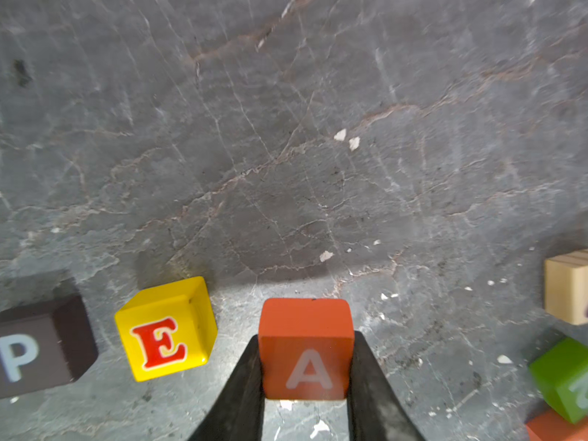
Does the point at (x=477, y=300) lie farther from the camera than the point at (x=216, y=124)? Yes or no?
Yes
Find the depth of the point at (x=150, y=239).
113 mm
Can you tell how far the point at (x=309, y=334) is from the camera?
80 mm
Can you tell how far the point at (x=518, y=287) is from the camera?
131 mm
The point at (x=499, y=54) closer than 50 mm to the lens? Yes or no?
No
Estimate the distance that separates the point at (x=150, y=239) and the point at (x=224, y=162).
46 mm
